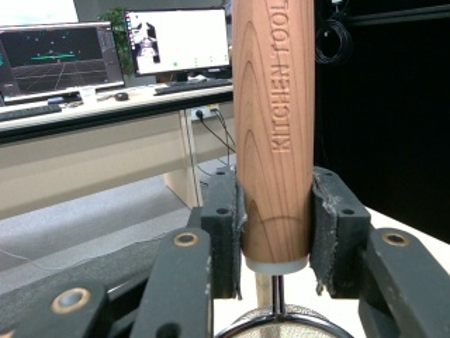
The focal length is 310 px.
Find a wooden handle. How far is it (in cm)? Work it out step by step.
Pixel: (273, 23)
Edges: (236, 136), (312, 136)
Size in the image = 312 - 236 = 76 px
True size ~ 2.3 cm
Distance from the camera = focal length * true size / size in the image = 310 * 2.3 / 76 = 9.4 cm
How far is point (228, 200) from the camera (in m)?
0.09
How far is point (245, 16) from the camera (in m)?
0.09
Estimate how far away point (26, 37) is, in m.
1.57
